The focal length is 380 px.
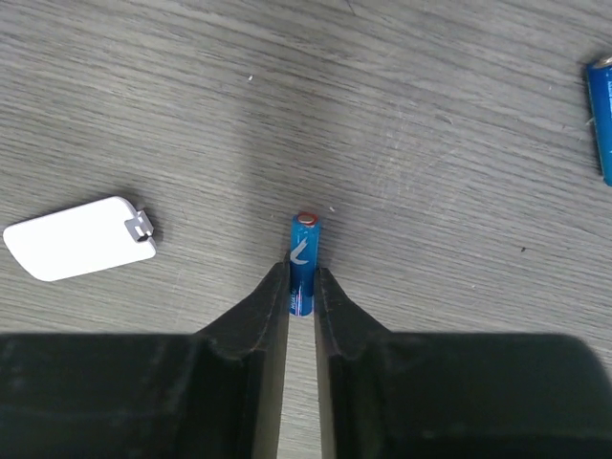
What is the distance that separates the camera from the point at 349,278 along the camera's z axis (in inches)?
6.09

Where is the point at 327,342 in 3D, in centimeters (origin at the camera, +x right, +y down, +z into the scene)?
(0.4, 2.3, 7.6)

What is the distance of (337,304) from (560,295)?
11.4 cm

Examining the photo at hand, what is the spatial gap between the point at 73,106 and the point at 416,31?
0.112 meters

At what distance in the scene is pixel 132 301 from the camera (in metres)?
0.163

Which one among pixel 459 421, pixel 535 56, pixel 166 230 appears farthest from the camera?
pixel 166 230

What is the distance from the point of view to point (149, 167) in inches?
5.22

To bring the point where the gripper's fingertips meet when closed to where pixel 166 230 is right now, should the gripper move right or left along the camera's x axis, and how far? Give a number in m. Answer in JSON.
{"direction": "left", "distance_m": 0.052}

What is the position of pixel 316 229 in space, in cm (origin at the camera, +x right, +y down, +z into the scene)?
(0.3, 0.0, 13.3)

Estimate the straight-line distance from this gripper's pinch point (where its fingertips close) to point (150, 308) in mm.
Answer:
70

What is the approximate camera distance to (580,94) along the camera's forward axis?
0.118 metres

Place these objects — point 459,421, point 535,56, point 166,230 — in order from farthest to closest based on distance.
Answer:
point 166,230 → point 535,56 → point 459,421

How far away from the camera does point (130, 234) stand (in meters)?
0.134

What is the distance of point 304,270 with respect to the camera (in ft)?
0.459

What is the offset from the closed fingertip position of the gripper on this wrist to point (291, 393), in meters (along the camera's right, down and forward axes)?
(-0.005, 0.066, 0.041)

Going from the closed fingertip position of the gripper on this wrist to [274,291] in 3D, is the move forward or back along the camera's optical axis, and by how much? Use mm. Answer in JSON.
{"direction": "back", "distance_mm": 36}

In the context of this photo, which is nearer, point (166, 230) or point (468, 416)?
point (468, 416)

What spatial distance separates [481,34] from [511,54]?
11 mm

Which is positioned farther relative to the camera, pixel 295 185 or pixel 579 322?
pixel 579 322

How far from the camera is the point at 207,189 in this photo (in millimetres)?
136

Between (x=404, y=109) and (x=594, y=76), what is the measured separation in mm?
56

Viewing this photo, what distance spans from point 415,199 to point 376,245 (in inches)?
0.92

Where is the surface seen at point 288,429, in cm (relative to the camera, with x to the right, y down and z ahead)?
(-1.1, 11.1, 20.6)

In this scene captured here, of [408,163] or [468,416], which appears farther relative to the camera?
[408,163]

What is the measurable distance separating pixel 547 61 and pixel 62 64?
0.151 meters

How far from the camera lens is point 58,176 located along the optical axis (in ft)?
0.441

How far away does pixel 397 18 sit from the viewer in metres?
0.109
